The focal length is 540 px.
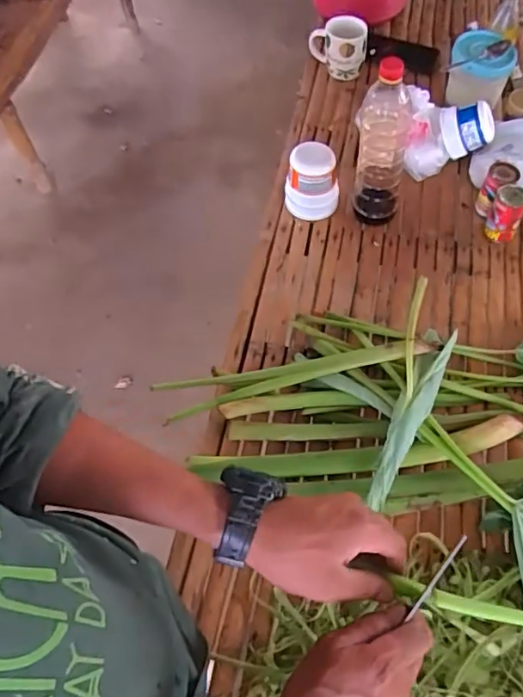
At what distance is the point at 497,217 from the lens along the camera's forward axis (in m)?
0.853

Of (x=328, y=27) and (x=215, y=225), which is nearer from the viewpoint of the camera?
(x=328, y=27)

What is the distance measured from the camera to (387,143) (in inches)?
32.01

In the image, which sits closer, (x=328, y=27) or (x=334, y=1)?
(x=328, y=27)

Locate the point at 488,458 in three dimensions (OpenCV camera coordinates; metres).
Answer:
(0.310, 0.150, 0.695)

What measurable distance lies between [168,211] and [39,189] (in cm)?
50.2

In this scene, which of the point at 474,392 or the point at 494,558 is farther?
the point at 474,392

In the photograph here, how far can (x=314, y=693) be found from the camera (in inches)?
14.38

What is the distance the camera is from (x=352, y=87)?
3.749ft

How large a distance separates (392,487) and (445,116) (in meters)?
0.686

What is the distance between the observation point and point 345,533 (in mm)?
394

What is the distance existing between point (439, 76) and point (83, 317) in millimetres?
1400

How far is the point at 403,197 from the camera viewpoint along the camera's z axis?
3.133 ft

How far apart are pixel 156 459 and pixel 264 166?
1703 millimetres

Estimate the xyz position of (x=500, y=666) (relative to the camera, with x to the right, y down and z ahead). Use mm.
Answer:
(265, 353, 558)

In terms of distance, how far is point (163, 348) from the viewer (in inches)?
70.83

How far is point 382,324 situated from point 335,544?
0.512 m

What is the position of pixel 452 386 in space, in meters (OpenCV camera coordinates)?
(0.281, 0.056, 0.755)

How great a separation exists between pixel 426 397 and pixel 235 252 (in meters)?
1.273

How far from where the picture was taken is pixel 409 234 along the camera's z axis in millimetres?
925

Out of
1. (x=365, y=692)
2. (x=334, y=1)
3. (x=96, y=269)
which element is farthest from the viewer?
(x=96, y=269)

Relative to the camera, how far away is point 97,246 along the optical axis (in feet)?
6.691

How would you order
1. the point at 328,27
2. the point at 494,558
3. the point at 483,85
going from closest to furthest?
1. the point at 494,558
2. the point at 483,85
3. the point at 328,27
